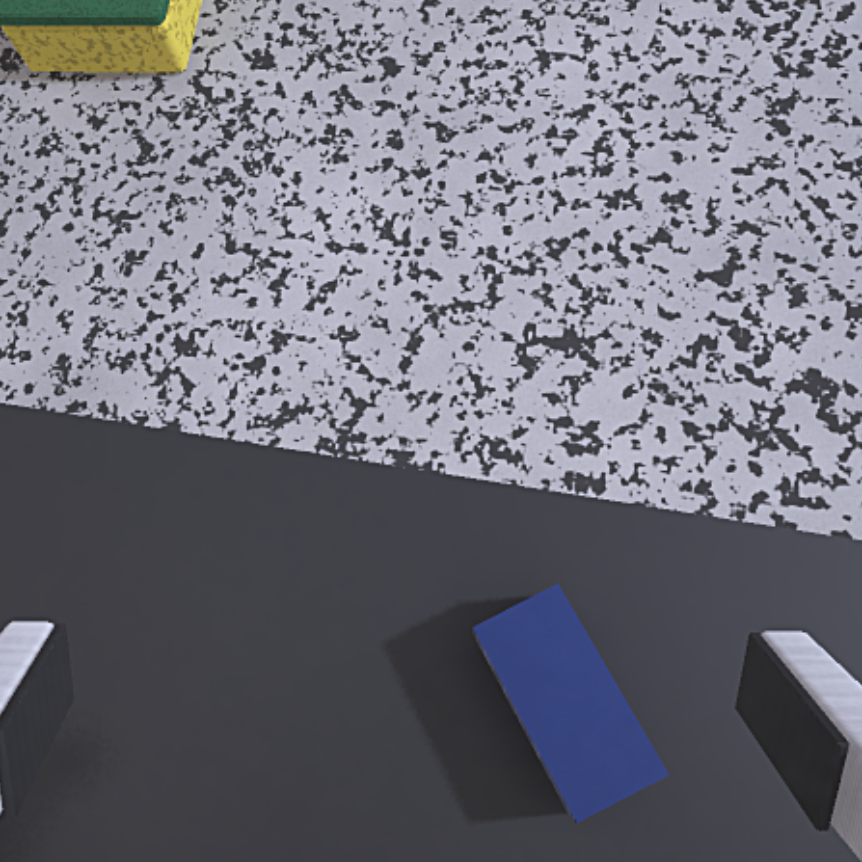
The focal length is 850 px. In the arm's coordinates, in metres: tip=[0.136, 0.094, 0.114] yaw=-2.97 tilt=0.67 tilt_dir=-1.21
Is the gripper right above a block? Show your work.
Block: pixel (567, 704)
Spot straight below the gripper: (440, 689)
Offset right in the image ~ 0.032 m
Offset up in the image ~ -0.003 m
Image right, in the arm's axes = (cos(yaw), sin(yaw)) = (cos(-2.97), sin(-2.97)) = (-0.985, -0.171)
Image up, in the arm's axes = (-sin(yaw), cos(yaw)) = (0.171, -0.985)
Move = offset right * image right + offset up * image up = 0.032 * (-0.985, -0.171) + (-0.003) * (0.171, -0.985) = (-0.032, -0.003) m
Target = tip + move = (0.136, 0.094) + (-0.032, -0.003) = (0.104, 0.091) m
Length of the move = sqrt((-0.032)**2 + (-0.003)**2) = 0.032 m
Lined up (within 0.02 m)? 0.032 >= 0.02, so no
